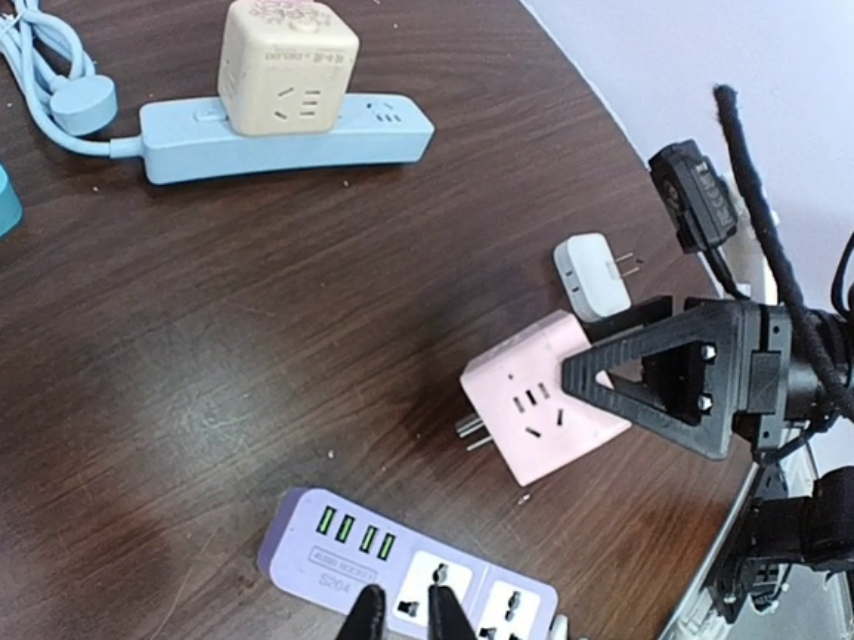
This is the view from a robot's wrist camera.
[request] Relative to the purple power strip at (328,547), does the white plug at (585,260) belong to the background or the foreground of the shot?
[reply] The background.
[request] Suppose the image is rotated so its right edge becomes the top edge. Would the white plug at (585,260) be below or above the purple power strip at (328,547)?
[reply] Above.
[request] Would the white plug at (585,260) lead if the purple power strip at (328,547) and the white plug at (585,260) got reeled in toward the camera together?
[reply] No.
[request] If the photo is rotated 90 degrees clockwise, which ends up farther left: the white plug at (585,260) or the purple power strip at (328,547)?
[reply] The purple power strip.
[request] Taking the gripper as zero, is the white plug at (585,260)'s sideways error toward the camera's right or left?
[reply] Right.
